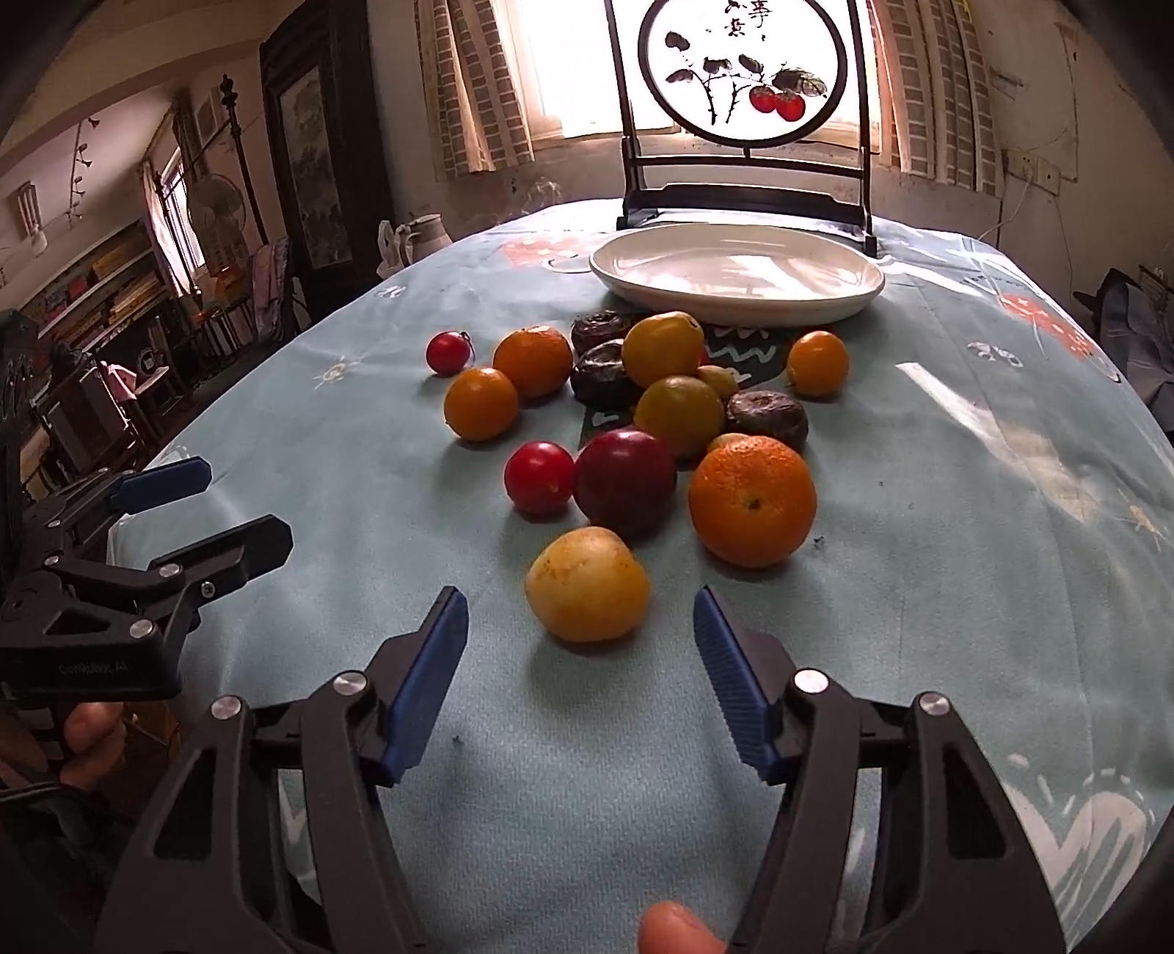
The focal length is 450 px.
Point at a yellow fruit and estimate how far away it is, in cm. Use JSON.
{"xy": [588, 591], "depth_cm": 12.4}
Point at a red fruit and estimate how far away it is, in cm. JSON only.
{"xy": [540, 472], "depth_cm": 17.8}
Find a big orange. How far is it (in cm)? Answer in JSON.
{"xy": [752, 492], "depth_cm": 13.5}
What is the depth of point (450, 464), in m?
0.225
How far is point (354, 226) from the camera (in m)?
1.328
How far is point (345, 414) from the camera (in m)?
0.286
